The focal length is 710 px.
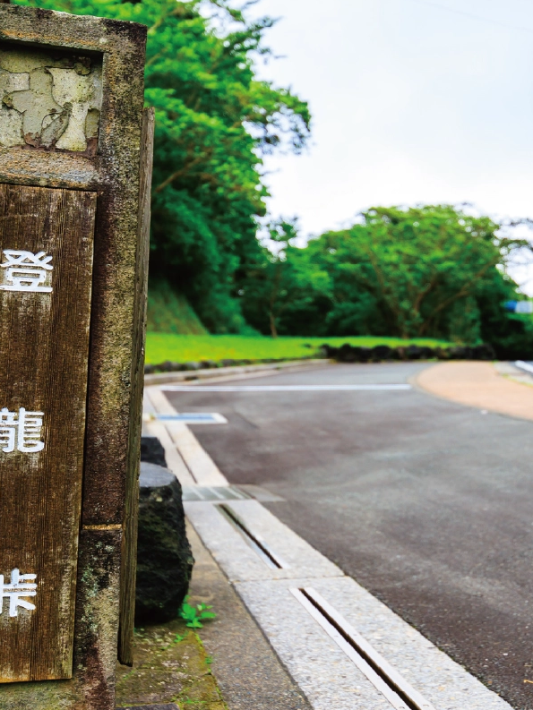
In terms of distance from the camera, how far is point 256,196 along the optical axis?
2386 cm

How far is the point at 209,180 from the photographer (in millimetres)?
22715

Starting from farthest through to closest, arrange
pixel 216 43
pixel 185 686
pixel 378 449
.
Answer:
pixel 216 43 > pixel 378 449 > pixel 185 686

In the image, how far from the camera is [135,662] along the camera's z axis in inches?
114

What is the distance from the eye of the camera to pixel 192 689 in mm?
2693

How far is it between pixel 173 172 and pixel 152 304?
556cm

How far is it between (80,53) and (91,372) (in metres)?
0.90

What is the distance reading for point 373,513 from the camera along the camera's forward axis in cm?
556

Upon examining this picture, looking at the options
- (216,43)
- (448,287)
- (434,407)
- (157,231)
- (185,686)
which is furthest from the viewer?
(448,287)

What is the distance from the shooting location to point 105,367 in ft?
6.55

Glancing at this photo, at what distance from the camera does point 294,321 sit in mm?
41012

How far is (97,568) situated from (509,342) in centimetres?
3857

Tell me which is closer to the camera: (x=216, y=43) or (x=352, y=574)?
(x=352, y=574)

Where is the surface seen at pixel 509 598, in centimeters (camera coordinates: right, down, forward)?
(130, 130, 378)

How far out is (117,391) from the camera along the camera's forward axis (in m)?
2.00

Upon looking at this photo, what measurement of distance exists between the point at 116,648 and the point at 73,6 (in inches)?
731

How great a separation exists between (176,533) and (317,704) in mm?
1049

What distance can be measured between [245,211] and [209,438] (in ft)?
66.0

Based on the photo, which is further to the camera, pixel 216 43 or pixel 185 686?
pixel 216 43

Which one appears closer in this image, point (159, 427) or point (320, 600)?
point (320, 600)

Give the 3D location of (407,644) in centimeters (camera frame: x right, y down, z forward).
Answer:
(63, 131, 319)

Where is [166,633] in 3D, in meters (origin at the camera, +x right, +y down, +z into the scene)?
(-0.45, 1.26, 3.21)

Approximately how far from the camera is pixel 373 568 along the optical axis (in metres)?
4.26
